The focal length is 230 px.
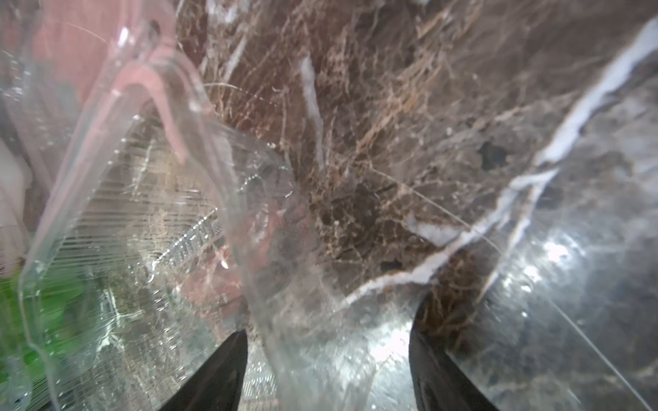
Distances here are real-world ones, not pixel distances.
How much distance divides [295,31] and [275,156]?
4.8cm

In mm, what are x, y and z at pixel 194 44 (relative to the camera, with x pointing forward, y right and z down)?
(114, -65, -77)

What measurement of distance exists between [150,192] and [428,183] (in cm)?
16.7

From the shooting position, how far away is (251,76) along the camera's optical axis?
105mm

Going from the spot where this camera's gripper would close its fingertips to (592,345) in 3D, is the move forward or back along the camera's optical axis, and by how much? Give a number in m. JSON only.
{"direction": "back", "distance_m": 0.021}

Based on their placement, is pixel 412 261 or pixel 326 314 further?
pixel 326 314

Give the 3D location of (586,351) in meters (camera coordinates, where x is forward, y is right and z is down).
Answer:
(0.076, 0.086, 0.043)

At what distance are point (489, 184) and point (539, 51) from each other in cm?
3.7

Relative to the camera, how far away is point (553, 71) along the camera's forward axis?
66 mm

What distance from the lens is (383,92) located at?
0.085 metres

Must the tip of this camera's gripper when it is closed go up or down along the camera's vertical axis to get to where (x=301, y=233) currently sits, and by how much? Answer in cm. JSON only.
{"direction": "up", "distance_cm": 4.1}

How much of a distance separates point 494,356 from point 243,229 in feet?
0.401

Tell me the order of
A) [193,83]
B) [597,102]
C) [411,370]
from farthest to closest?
[193,83], [411,370], [597,102]

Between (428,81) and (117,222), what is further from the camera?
(117,222)

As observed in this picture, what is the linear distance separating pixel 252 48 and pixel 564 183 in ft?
0.412

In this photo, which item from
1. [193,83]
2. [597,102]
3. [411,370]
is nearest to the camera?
[597,102]

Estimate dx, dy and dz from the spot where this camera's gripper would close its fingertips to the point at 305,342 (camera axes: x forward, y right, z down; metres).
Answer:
(0.027, -0.011, 0.014)

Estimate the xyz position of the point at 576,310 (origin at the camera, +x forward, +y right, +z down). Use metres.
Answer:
(0.074, 0.082, 0.030)

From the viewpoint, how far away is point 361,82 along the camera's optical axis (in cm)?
8.7

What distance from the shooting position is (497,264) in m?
0.081

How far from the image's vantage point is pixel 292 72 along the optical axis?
0.319 feet

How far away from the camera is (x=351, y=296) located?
4.19 inches

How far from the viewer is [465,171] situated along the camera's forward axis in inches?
3.13

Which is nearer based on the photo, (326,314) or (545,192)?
(545,192)

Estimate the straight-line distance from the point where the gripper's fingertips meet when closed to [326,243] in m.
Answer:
0.038

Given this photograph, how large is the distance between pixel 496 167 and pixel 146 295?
0.232 metres

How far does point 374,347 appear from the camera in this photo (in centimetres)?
10.7
